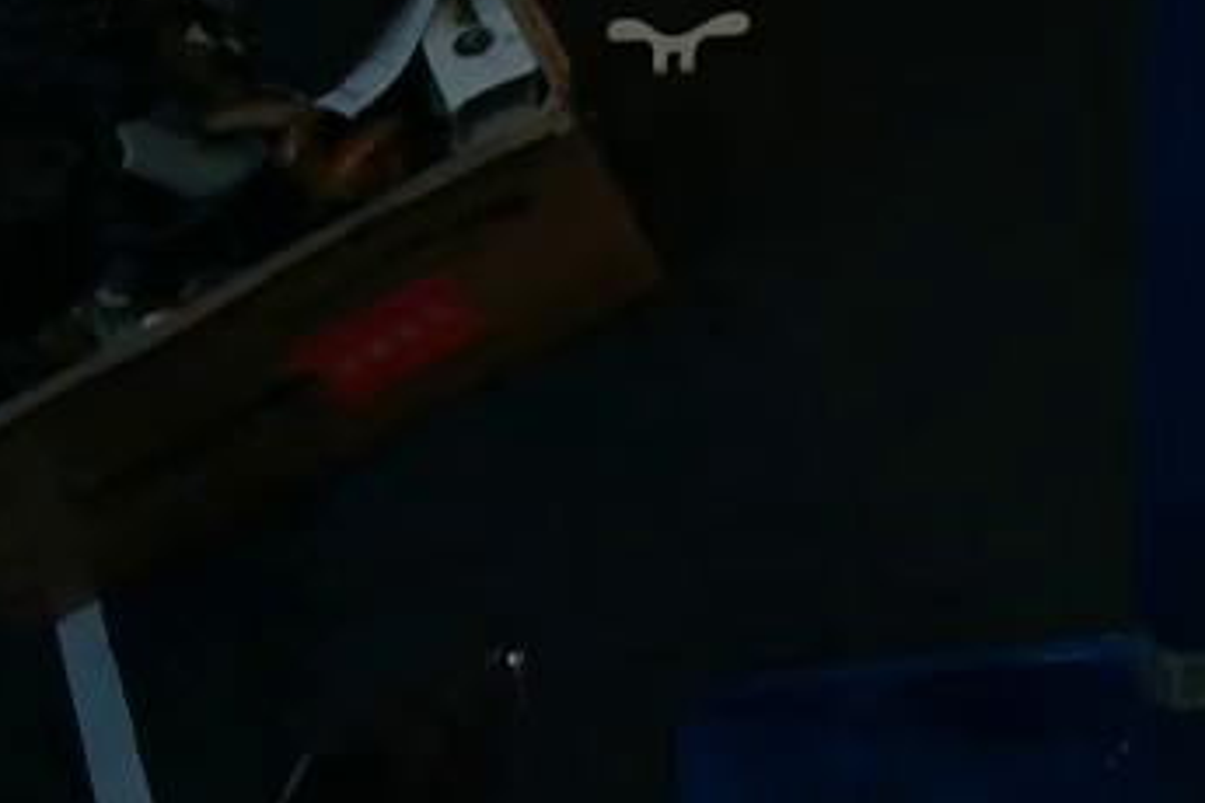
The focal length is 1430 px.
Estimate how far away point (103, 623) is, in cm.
80.6
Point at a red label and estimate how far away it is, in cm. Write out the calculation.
Position in the image: (406, 333)
Edge pixels: (323, 382), (465, 300)
Apparent span = sqrt((465 - 323)**2 + (382 - 300)**2) = 164 px
Physical span ~ 8.7 cm
Distance from the camera = focal length * physical span / apparent span = 1430 * 8.7 / 164 = 75.9 cm
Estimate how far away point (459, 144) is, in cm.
75.2
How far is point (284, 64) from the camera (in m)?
0.77
